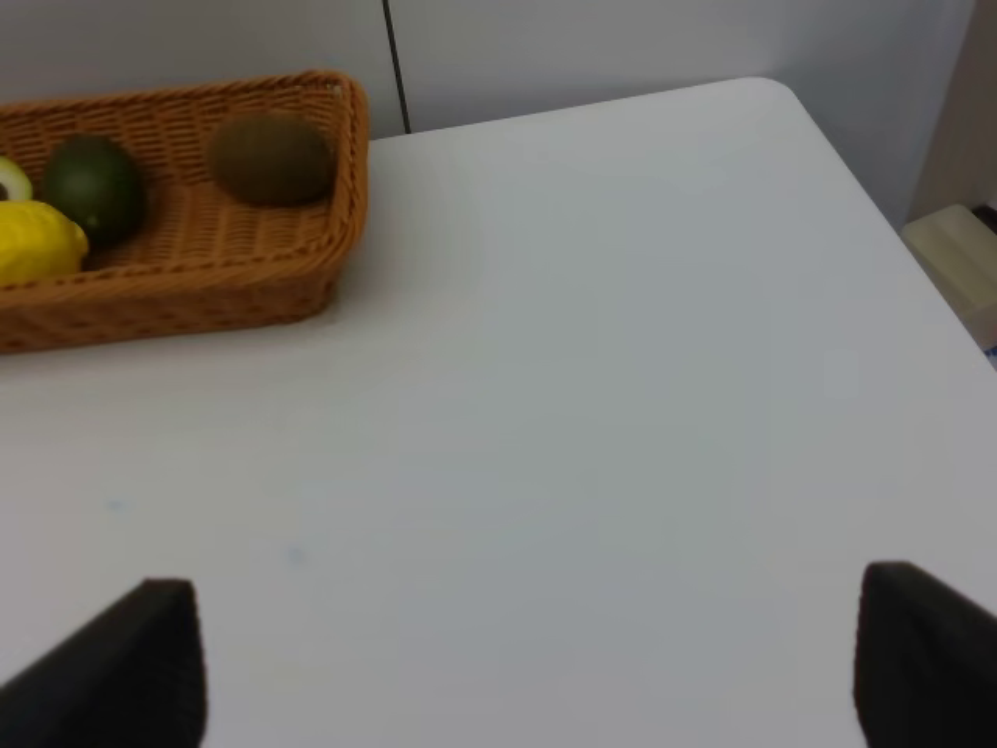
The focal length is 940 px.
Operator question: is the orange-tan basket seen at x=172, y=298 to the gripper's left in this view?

yes

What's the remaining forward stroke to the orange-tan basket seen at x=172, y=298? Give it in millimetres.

The forward distance from the fingertips along the tool axis to the orange-tan basket seen at x=172, y=298 is 391 millimetres.

